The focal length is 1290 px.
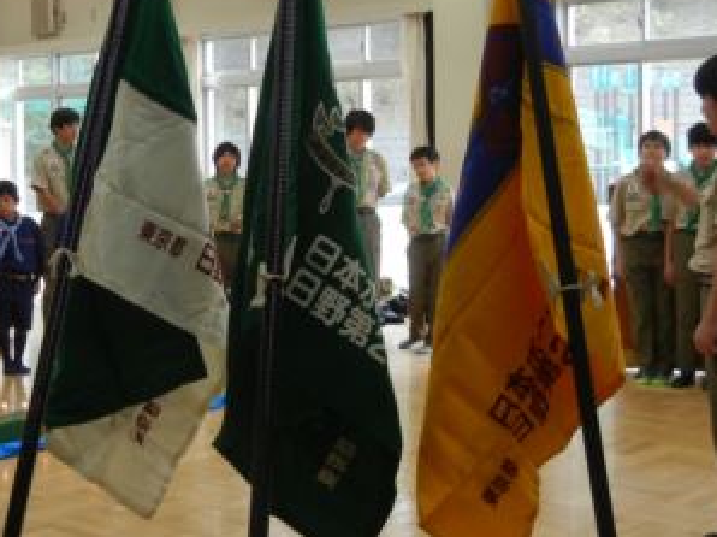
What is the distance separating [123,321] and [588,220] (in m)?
0.78

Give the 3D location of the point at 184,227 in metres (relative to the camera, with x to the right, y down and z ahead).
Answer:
(-0.29, -0.07, 2.10)

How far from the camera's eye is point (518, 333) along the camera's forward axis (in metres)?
2.21

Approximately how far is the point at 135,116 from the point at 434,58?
9150 mm

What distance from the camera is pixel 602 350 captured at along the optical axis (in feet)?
7.24

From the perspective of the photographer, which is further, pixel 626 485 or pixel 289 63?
pixel 626 485

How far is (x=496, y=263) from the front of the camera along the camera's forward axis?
7.22 ft

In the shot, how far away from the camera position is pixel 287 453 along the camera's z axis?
2111 millimetres

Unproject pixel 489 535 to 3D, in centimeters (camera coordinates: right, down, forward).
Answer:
(22, 45, 224)

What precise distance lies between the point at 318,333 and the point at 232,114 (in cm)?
1154

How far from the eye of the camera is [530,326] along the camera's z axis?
87.3 inches

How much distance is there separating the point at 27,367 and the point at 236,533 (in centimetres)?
391

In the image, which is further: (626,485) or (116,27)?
(626,485)

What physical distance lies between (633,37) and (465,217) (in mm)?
8522

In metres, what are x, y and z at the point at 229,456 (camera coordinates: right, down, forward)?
(-0.22, 0.31, 2.17)

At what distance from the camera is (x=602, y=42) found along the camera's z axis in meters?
10.5

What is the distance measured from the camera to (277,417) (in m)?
2.06

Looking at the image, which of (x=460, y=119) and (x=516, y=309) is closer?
(x=516, y=309)

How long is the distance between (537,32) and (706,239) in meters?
2.27

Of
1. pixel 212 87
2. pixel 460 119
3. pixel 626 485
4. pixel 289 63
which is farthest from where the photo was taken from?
pixel 212 87

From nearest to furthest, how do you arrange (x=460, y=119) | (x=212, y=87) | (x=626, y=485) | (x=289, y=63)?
(x=289, y=63) → (x=626, y=485) → (x=460, y=119) → (x=212, y=87)

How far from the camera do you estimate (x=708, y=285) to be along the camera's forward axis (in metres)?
4.28

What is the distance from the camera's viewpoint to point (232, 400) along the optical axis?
7.05 ft
